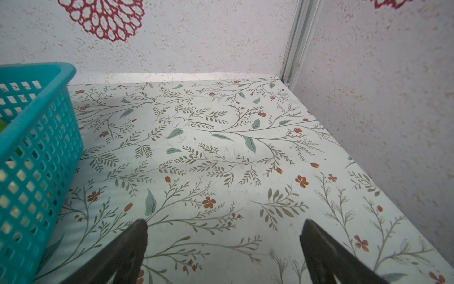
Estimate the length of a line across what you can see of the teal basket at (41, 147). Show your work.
Physical span: about 21.0 cm
Opposite edges: (41, 63), (41, 266)
Apparent span = 266 - 63 = 203 px
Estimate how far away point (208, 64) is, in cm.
45.0
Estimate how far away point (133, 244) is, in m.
0.080
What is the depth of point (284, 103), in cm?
36.1
